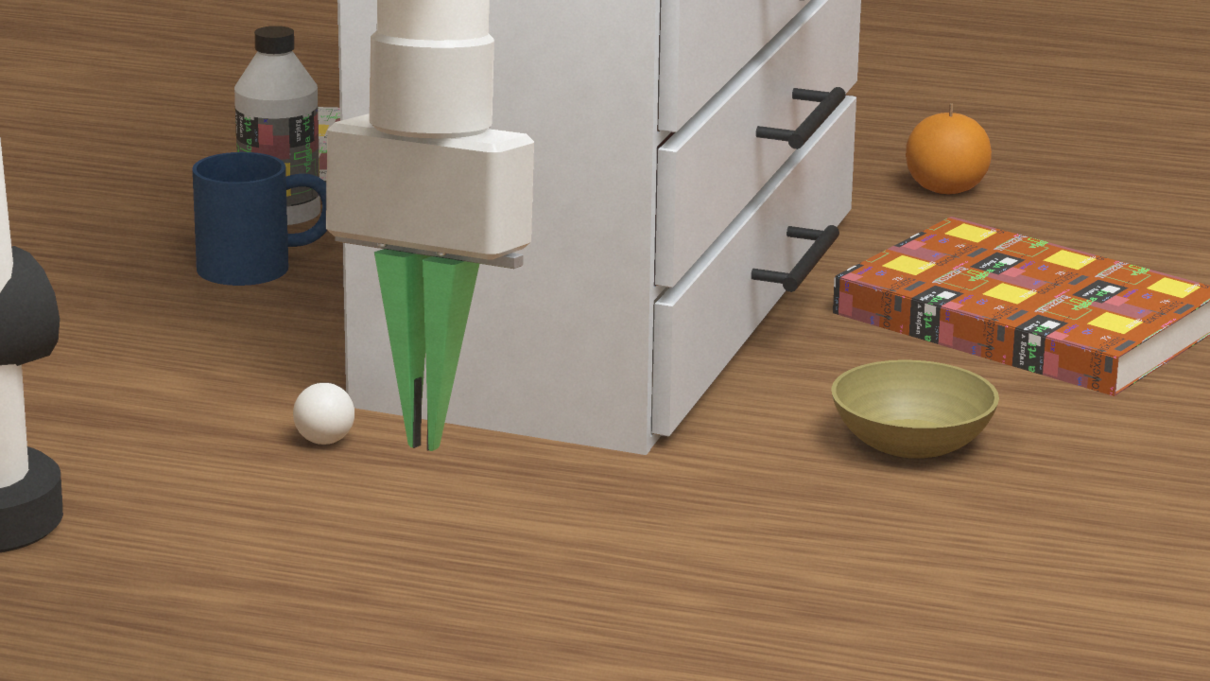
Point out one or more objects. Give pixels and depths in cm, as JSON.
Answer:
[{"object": "bottle", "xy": [281, 114], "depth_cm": 232.6}, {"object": "mug", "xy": [247, 218], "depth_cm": 222.7}]

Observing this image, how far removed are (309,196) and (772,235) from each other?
40.0cm

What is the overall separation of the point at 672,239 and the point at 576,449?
0.158 m

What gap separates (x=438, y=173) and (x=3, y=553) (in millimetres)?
506

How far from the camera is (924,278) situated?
2.200 m

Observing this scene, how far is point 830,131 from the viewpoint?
7.491ft

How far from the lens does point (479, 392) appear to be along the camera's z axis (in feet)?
6.602

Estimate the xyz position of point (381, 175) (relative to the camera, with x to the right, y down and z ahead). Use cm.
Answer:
(-10.9, -8.0, 149.8)

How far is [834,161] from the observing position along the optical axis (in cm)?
230.7

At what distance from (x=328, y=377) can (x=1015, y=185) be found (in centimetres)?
65.4

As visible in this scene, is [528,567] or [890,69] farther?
[890,69]

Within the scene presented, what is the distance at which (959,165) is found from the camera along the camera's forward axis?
94.83 inches

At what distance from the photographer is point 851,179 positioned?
2367 millimetres

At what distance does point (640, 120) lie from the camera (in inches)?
74.85

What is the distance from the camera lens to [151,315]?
2192mm

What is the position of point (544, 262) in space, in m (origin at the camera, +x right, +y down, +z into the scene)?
(-0.039, -0.050, 1.961)

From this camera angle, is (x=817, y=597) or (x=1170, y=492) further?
(x=1170, y=492)

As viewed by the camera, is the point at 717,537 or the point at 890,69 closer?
the point at 717,537
